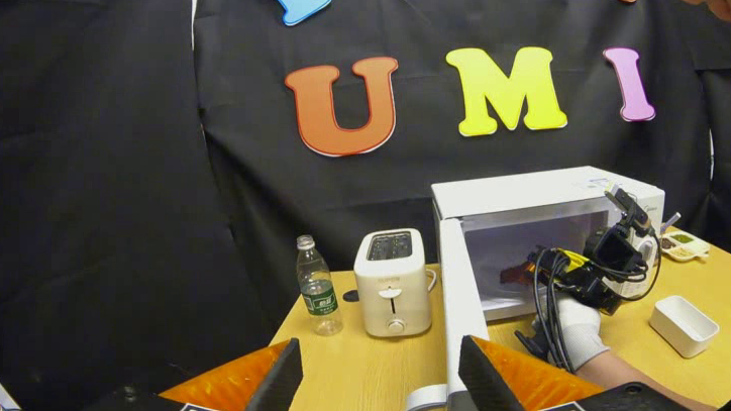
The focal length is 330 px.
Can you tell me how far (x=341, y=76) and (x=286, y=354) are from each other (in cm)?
82.5

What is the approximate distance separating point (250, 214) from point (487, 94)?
0.764 m

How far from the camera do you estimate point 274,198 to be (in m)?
0.858

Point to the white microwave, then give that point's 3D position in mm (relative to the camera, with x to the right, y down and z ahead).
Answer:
[552, 195], at (315, -19, 478)

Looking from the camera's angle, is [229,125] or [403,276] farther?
[229,125]

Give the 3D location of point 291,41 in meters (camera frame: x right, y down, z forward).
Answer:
(-0.217, -0.520, 0.785)

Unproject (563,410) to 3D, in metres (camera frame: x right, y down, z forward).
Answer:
(0.058, 0.072, 0.064)

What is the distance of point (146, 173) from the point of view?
648 millimetres

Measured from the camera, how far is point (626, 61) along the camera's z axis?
683 millimetres

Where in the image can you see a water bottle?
(317, 298)

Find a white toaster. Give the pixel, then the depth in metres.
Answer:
(393, 285), 0.496 metres

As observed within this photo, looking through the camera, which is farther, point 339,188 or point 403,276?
point 339,188

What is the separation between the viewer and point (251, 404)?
0.281ft

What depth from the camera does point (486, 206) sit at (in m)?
0.479

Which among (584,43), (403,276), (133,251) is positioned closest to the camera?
(403,276)

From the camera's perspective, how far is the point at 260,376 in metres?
0.108

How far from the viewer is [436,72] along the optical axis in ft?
2.621

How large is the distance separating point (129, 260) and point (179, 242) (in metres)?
0.149

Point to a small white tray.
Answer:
(684,325)

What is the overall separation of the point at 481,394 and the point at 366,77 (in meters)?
0.849

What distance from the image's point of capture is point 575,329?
28.3 centimetres
